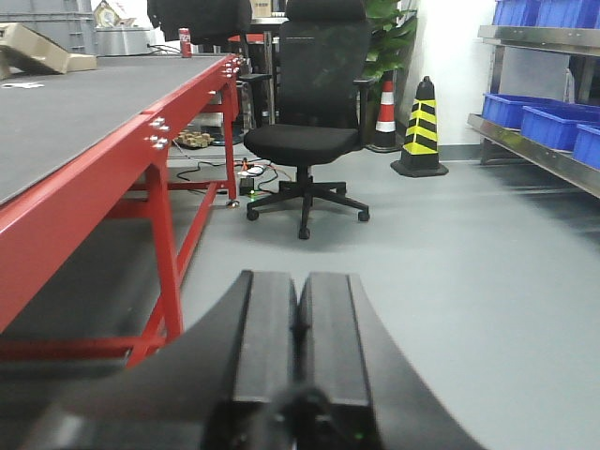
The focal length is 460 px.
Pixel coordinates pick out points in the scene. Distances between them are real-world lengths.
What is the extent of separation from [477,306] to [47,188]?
4.975ft

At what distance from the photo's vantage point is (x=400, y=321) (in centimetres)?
159.1

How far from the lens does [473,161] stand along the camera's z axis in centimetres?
322.8

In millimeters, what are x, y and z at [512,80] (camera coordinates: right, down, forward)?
(1453, -809, 3027)

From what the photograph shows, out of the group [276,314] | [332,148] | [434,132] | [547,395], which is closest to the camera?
[276,314]

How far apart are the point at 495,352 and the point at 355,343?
1.53 m

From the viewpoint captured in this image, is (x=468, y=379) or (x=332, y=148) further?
(x=332, y=148)

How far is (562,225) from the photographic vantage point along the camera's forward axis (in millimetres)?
2278

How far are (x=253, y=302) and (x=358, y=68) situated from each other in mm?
2434

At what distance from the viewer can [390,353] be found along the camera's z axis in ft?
0.30

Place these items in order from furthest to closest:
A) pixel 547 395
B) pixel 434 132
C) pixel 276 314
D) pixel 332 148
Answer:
1. pixel 434 132
2. pixel 332 148
3. pixel 547 395
4. pixel 276 314

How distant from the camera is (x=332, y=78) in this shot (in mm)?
2425

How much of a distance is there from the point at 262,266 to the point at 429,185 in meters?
1.35

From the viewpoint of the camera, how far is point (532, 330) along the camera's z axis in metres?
1.53

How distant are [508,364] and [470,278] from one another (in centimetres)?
50.1

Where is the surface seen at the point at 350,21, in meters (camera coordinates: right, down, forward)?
(0.318, -0.944, 2.391)

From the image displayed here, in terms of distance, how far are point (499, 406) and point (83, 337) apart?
1.27 m

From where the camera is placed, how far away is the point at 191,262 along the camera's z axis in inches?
80.53

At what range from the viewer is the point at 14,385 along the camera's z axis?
1331 mm

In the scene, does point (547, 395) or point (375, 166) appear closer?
point (547, 395)

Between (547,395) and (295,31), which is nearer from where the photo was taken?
(547,395)

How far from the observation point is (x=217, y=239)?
88.27 inches

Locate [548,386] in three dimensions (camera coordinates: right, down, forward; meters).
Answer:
(0.712, 0.497, 1.275)
